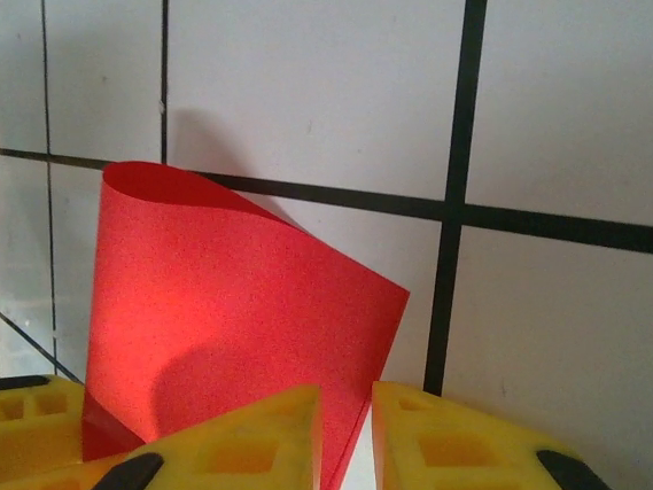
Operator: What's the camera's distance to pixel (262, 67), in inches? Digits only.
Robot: 4.4
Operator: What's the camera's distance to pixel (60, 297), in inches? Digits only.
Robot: 8.5
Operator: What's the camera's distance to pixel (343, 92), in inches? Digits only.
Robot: 3.8
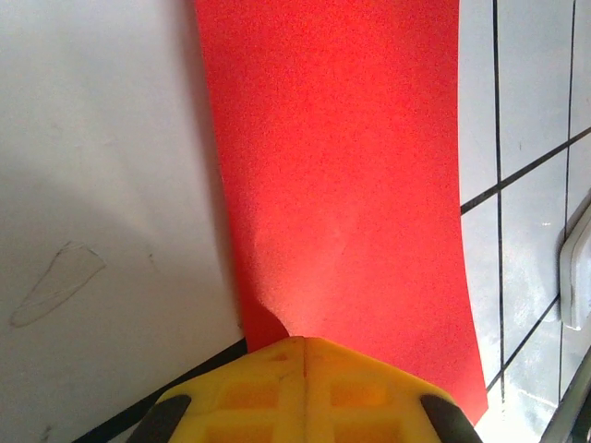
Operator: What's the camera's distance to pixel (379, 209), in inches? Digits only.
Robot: 4.2
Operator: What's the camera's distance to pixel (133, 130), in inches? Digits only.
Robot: 2.5
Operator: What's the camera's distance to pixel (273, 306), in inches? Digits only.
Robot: 3.3
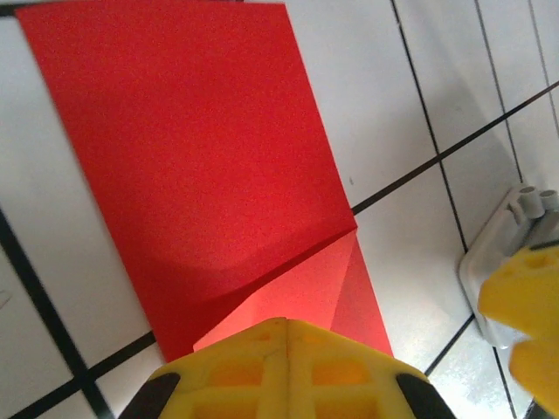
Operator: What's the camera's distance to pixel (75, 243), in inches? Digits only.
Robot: 3.8
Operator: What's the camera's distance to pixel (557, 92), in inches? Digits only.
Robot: 12.7
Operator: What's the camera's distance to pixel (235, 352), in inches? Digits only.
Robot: 2.8
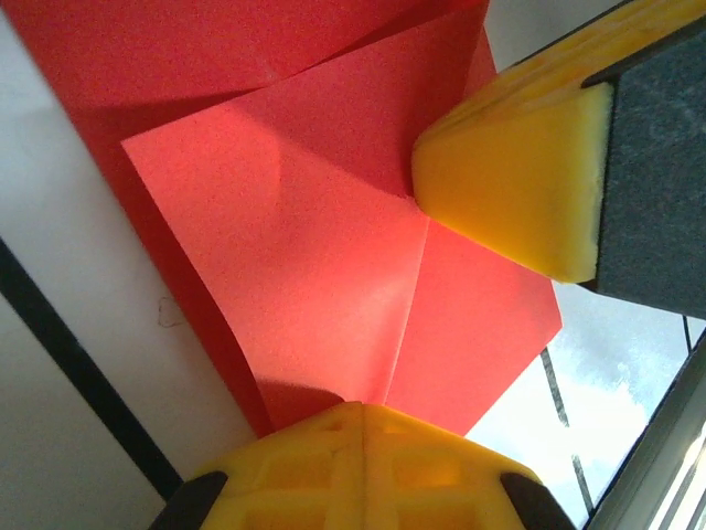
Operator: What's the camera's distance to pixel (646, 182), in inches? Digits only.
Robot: 2.6
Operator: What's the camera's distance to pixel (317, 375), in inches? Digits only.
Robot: 3.3
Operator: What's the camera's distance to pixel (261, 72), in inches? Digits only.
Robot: 3.0
